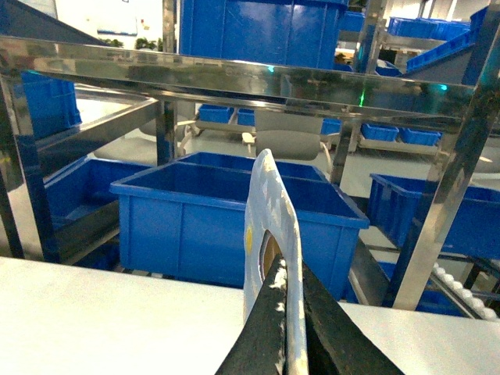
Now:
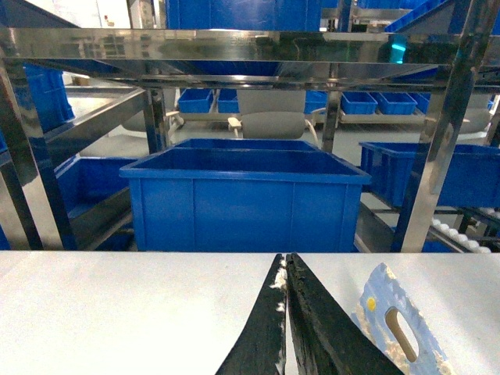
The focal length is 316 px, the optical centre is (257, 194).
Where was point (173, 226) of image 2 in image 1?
[158, 247]
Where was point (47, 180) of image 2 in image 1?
[33, 187]
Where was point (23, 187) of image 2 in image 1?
[9, 193]
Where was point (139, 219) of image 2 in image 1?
[125, 235]
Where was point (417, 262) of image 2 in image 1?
[408, 322]
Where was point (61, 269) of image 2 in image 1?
[34, 283]
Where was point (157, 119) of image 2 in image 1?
[167, 129]
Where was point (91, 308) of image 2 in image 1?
[52, 332]
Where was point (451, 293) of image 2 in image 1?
[441, 364]
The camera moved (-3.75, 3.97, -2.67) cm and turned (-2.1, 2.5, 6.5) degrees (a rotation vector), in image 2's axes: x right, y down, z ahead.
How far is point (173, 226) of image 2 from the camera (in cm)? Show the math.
Match in image 1: (158, 247)
Lens distortion: small
Without the rotation = (158, 247) rotated by (2.1, -2.5, -6.5) degrees = (149, 248)
Shift in x = 149 - 173 = -24 px
Pixels from centre = 149 - 257 = -108 px
Depth = (focal length * move right - pixels from centre * move ahead) / shift = (316 * (-3.75) - (-108) * (-2.67)) / (-24) = (-1185 - 288.36) / (-24) = -1473.36 / (-24) = 61.4 cm
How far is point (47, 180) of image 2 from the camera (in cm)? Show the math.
Match in image 1: (33, 187)
Lens distortion: small
Without the rotation = (33, 187) rotated by (2.1, -2.5, -6.5) degrees = (12, 202)
Shift in x = 12 - 47 = -35 px
Pixels from centre = 12 - 257 = -245 px
Depth = (focal length * move right - pixels from centre * move ahead) / shift = (316 * (-3.75) - (-245) * (-2.67)) / (-35) = (-1185 - 654.15) / (-35) = -1839.15 / (-35) = 52.5 cm
